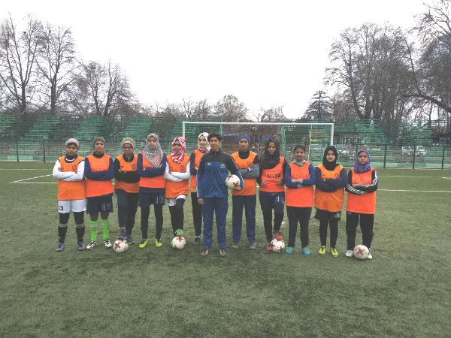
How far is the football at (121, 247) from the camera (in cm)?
478.9
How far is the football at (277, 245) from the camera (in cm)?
482.8
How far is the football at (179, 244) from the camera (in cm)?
491.0
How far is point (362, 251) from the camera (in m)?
4.594
